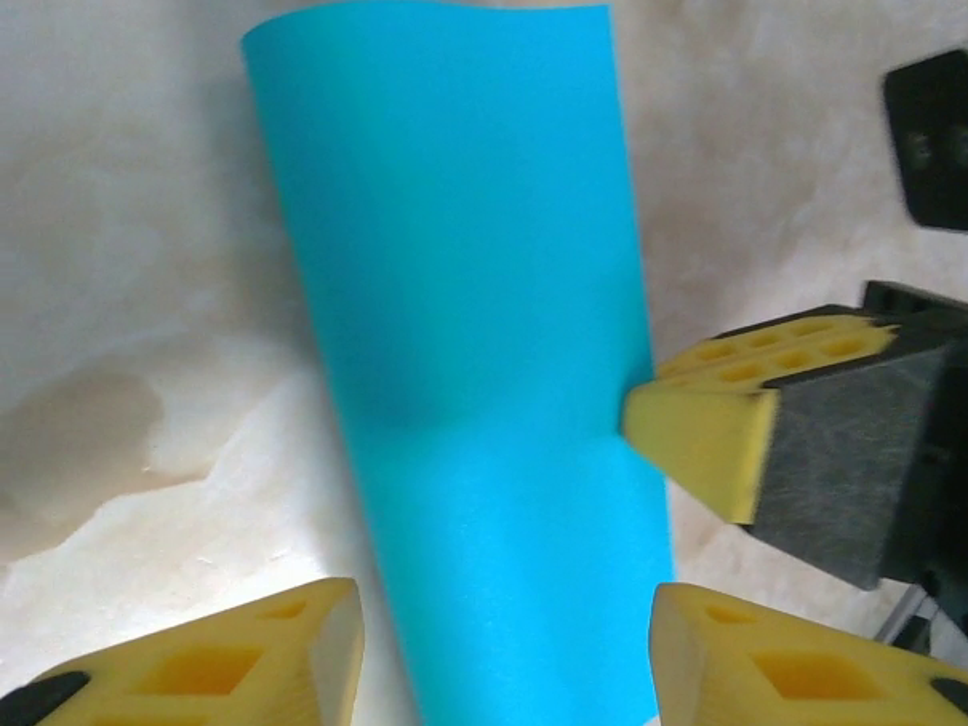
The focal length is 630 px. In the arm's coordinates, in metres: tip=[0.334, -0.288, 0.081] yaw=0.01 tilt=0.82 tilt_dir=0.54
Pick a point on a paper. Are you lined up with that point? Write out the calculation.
Paper: at (480, 362)
Where the gripper would land if lowered straight down: (310, 517)
Offset right in the picture ≈ 0.023 m
Offset up in the picture ≈ 0.036 m
Picture right, in the arm's axes = (cos(yaw), sin(yaw)) = (cos(0.01), sin(0.01)) = (1.000, 0.010)
Picture up, in the arm's axes = (-sin(yaw), cos(yaw)) = (-0.010, 1.000)
Move = offset right · picture right + offset up · picture up = 0.023 · (1.000, 0.010) + 0.036 · (-0.010, 1.000) = (0.023, 0.036) m
Target = tip + move = (0.334, -0.288) + (0.023, 0.036) = (0.357, -0.252) m
Distance to move = √(0.023² + 0.036²) = 0.043 m
Lined up (within 0.02 m)? 0.043 ≥ 0.02, so no
